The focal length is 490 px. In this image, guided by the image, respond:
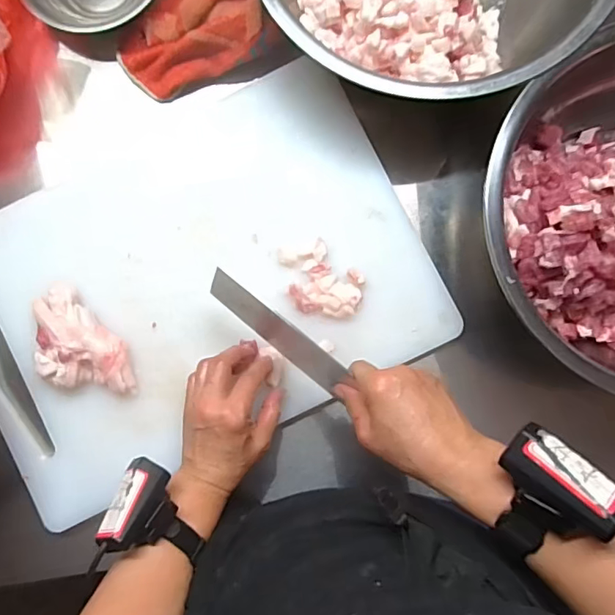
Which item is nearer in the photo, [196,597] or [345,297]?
[196,597]

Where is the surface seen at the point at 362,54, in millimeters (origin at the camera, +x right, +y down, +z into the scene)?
(50, -244, 488)

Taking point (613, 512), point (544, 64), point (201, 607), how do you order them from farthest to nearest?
1. point (544, 64)
2. point (201, 607)
3. point (613, 512)

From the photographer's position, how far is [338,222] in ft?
1.730

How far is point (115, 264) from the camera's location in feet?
1.649

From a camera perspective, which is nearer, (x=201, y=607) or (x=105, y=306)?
(x=201, y=607)

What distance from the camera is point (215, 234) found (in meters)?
0.514

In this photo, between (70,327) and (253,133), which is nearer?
(70,327)

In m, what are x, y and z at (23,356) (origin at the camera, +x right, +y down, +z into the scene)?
(-0.302, 0.052, 0.489)

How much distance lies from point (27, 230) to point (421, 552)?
476mm

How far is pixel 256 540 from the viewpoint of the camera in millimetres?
376

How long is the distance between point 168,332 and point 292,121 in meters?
0.259

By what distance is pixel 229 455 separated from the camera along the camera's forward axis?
16.99 inches

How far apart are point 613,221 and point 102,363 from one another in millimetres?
481

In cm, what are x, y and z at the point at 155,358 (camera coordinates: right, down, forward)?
(-15.9, 5.3, 49.9)

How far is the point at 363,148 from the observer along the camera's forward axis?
20.67 inches

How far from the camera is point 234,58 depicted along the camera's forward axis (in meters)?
0.506

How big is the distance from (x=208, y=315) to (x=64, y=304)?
14.4 centimetres

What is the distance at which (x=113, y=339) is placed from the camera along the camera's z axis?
485 millimetres

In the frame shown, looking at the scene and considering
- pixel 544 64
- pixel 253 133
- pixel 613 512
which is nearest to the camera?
pixel 613 512

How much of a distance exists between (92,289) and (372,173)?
1.043 feet

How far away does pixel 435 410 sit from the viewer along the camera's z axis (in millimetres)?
390

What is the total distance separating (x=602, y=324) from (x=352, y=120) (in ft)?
1.060
